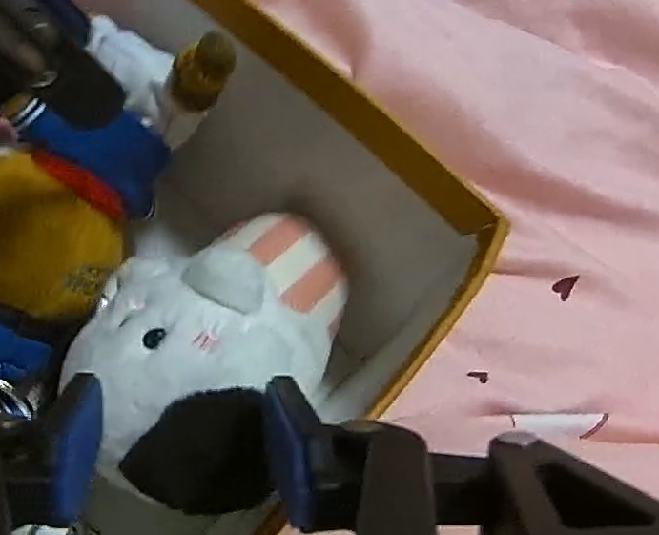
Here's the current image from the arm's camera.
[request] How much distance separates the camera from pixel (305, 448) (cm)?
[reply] Approx. 10.7 centimetres.
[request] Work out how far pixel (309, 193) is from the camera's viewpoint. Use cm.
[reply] Approx. 24.8 centimetres.
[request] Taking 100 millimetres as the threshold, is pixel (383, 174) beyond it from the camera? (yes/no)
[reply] Yes.
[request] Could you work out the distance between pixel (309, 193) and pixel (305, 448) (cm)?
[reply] Approx. 15.0 centimetres.
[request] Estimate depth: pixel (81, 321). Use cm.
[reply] Approx. 23.3 centimetres.
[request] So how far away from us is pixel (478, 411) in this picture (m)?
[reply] Approx. 0.298 metres.
